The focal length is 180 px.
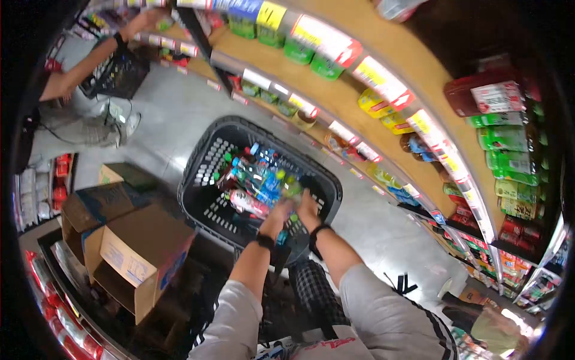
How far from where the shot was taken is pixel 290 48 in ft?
1.30

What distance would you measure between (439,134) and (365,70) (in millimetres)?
170

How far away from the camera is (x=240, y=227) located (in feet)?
2.27

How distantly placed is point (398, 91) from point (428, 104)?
0.198 feet

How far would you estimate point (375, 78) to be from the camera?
0.716ft

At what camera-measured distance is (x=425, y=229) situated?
1058 millimetres

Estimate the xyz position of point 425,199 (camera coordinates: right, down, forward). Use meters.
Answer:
(0.525, 0.045, 0.606)

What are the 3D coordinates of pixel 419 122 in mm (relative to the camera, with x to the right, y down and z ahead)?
(209, -110, 244)

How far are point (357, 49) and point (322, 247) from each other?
40.2cm

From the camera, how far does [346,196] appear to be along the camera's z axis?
41.69 inches

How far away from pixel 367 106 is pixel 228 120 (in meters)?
0.42

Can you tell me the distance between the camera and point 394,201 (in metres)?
1.02

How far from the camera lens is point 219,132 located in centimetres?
54.0

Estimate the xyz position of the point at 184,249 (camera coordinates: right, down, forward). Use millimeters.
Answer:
(-485, 266, 675)

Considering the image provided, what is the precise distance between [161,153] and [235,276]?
38.90 inches

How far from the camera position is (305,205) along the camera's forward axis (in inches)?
22.04

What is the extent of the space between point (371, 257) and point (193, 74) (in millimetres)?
1661

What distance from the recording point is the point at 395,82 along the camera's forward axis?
0.21 m
